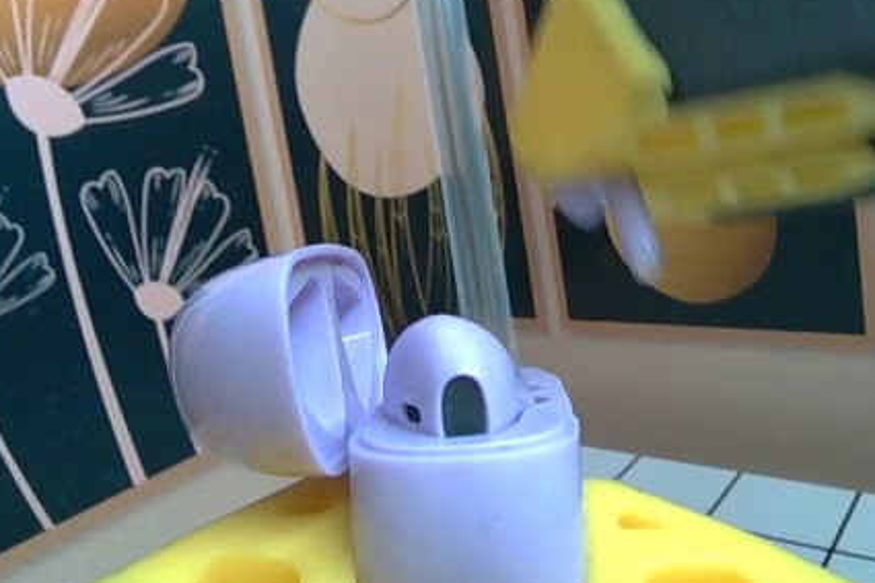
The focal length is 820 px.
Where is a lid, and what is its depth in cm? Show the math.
Pixel: (278, 345)
Endpoints: (278, 256), (278, 474)
Apparent size = 474 - 256 = 218 px
True size ≈ 2.3 cm
Depth = focal length * true size / apparent size = 820 * 2.3 / 218 = 8.7 cm
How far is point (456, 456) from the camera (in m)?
0.07
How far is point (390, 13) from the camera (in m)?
0.87
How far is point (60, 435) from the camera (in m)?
0.59
